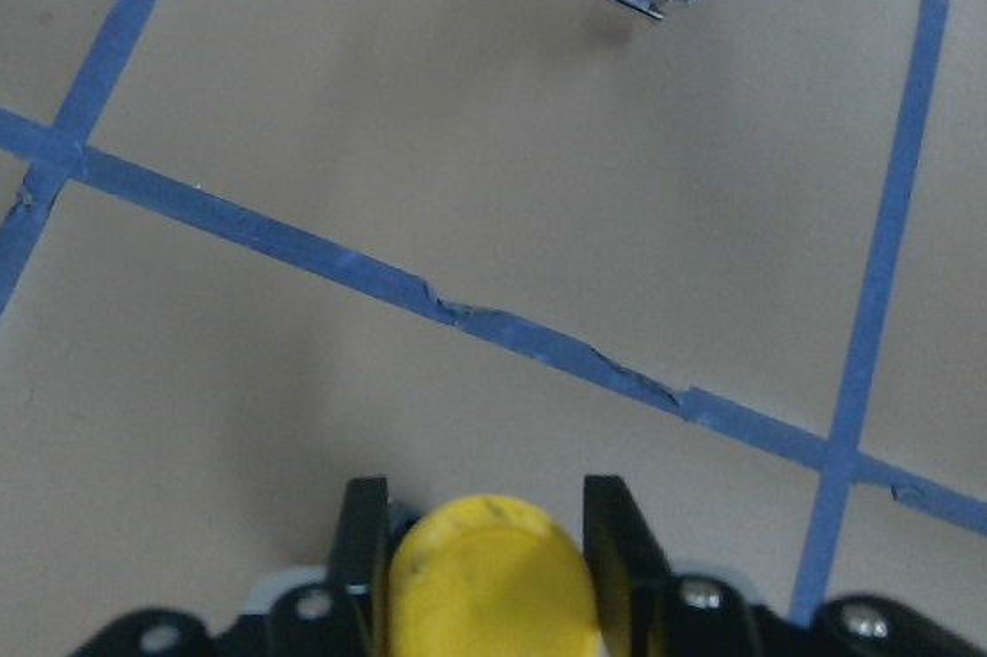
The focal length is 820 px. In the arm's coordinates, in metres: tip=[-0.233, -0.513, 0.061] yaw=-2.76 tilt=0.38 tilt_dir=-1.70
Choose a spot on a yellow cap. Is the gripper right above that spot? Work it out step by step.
Yellow cap: pixel (487, 577)
Where the gripper would land: (485, 533)
Error right in the image ≈ -0.003 m
Error up in the image ≈ -0.005 m
Image right, in the arm's axes = (cos(yaw), sin(yaw)) = (cos(-2.76), sin(-2.76)) = (-0.928, -0.372)
Image up, in the arm's axes = (-sin(yaw), cos(yaw)) = (0.372, -0.928)
Move = error right × image right + error up × image up = -0.003 × (-0.928, -0.372) + (-0.005) × (0.372, -0.928) = (0.001, 0.006) m
Target = tip + move = (-0.233, -0.513) + (0.001, 0.006) = (-0.232, -0.507) m
Length of the move = √(0.001² + 0.006²) = 0.006 m
Lined up (within 0.02 m)? 0.006 < 0.02, so yes
